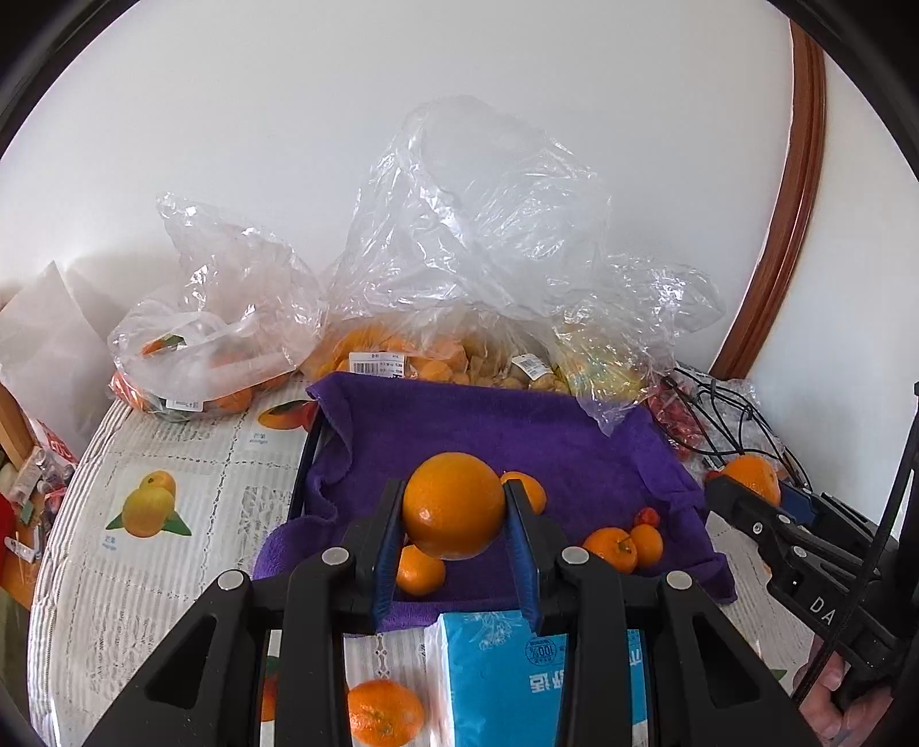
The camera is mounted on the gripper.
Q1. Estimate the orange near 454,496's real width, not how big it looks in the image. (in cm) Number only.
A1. 3.1

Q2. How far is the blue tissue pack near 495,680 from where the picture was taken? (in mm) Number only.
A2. 123

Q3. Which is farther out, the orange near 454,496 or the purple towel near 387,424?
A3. purple towel

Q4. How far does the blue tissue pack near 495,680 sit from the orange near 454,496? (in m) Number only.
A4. 0.105

